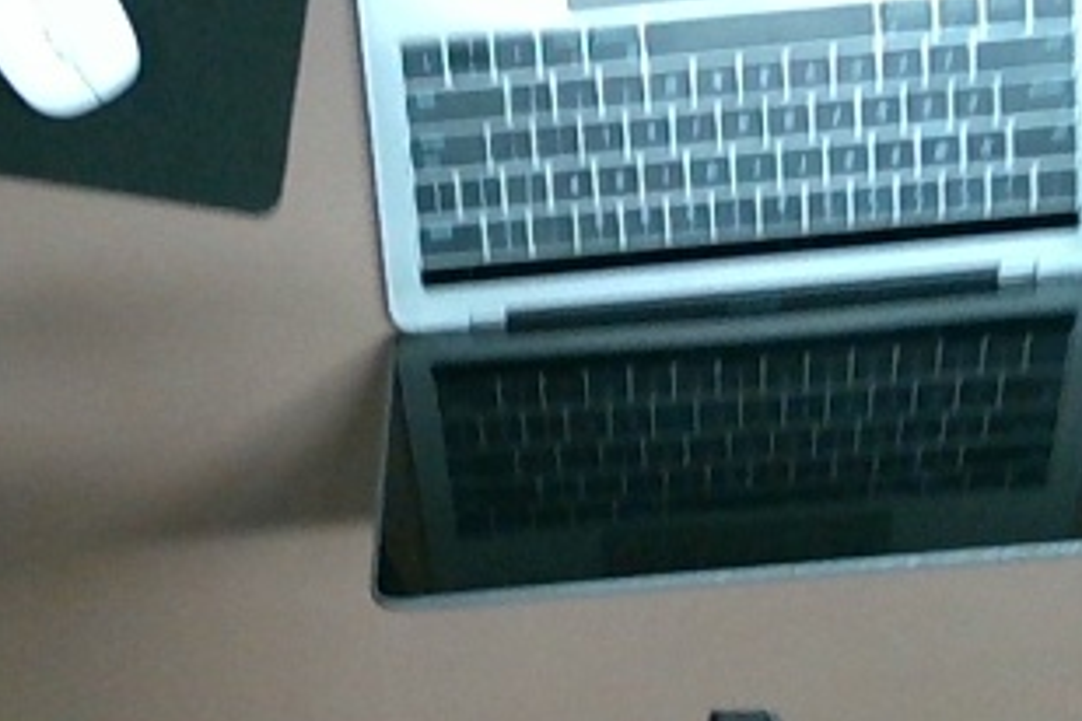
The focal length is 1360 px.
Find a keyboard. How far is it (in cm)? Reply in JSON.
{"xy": [866, 117], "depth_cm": 54.8}
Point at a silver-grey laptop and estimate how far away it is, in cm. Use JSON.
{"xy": [719, 36], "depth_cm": 54.5}
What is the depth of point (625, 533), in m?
0.399
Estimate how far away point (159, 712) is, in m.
0.606
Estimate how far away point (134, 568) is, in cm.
59.5
